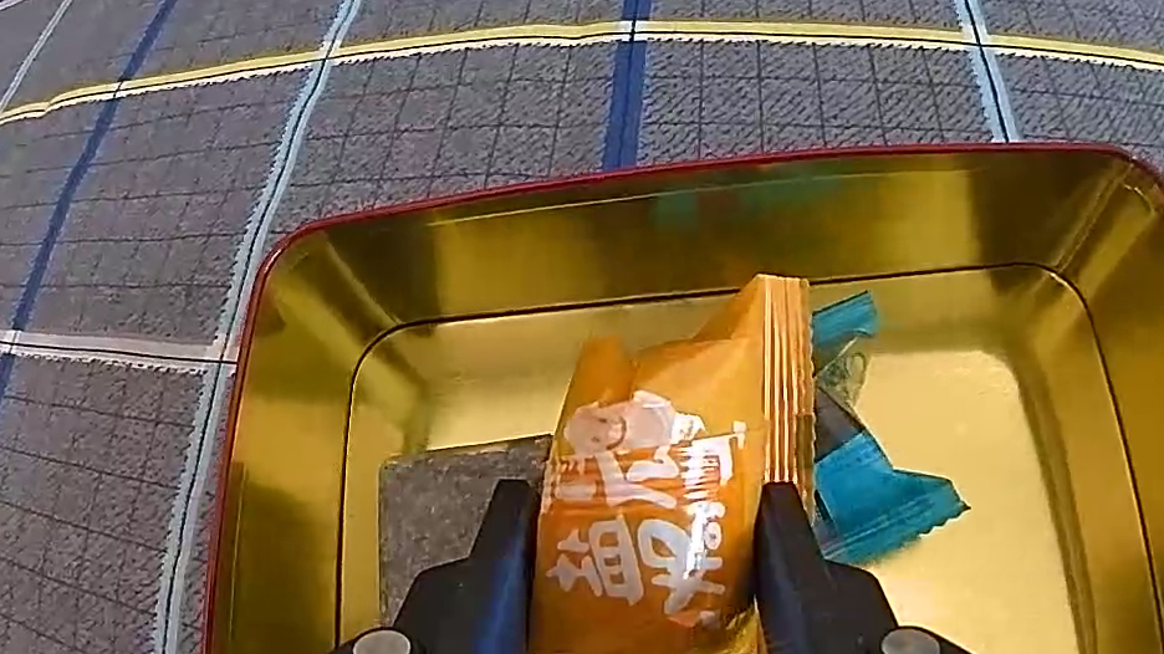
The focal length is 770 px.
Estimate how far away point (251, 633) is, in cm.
11.1
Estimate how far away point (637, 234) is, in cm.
14.7
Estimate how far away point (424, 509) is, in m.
0.130
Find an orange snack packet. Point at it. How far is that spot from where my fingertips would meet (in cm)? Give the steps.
Where the fingertips would meet: at (646, 509), depth ~ 13.1 cm
Orange snack packet: at (669, 444), depth ~ 10.5 cm
Forward = object depth - fingertip depth = 10.5 - 13.1 = -2.6 cm
Right of the fingertips ~ 0.3 cm
Down from the fingertips ~ -1.6 cm
Straight-line distance = sqrt(forward**2 + right**2 + down**2) = sqrt((-2.6)**2 + 0.3**2 + (-1.6)**2) = 3.1 cm
